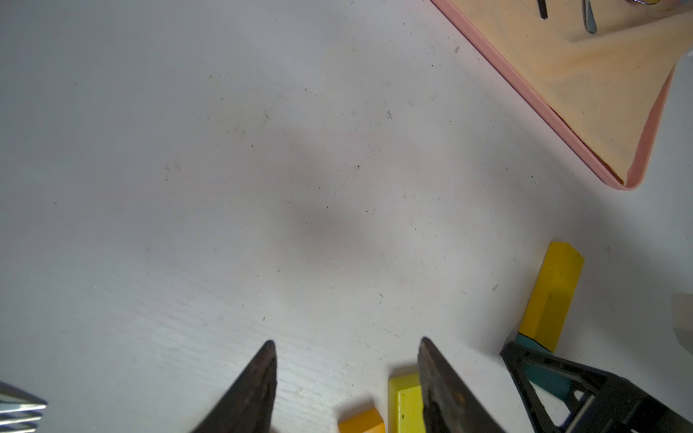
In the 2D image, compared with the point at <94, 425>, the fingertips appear higher.
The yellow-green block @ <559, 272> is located 23 centimeters from the end effector's fingertips.
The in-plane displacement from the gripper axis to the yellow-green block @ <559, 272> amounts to 19 centimeters right and 6 centimeters down.
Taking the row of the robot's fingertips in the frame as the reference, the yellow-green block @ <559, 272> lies above it.
